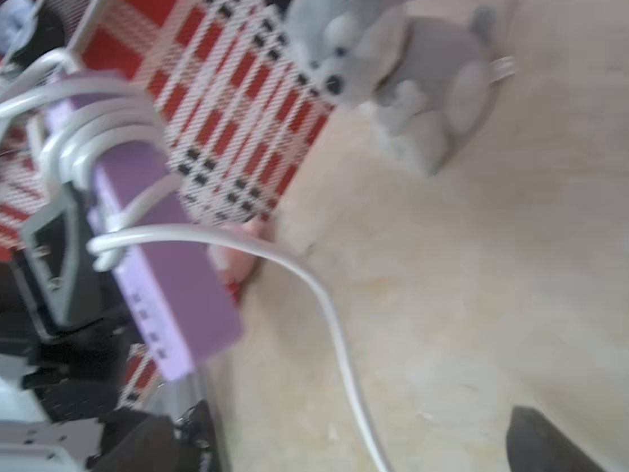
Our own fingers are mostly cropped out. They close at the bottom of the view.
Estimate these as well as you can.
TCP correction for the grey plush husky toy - 0.041 m to the right, then 0.060 m up
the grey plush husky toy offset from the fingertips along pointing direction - 0.324 m
